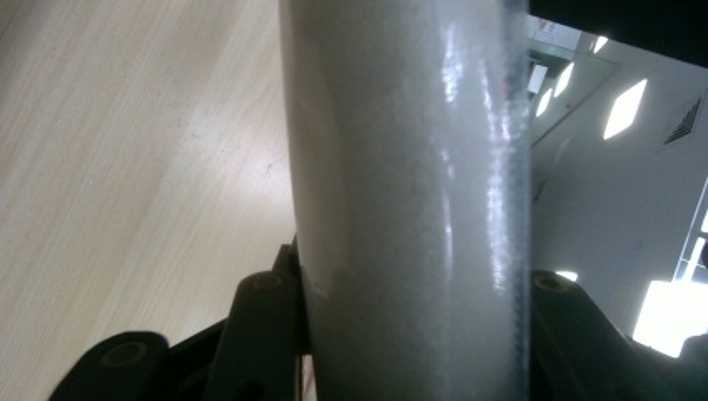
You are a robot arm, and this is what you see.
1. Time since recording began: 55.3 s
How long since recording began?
55.3 s
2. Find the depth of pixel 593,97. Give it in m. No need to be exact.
About 2.9 m
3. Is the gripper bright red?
no, it's black
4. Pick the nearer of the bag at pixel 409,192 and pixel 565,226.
The bag at pixel 409,192
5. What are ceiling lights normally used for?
lighting the room
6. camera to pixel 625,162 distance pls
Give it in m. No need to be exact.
About 2.4 m
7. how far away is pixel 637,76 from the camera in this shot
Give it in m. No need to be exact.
About 2.6 m
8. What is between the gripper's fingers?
a shiny, whitish wrapped object
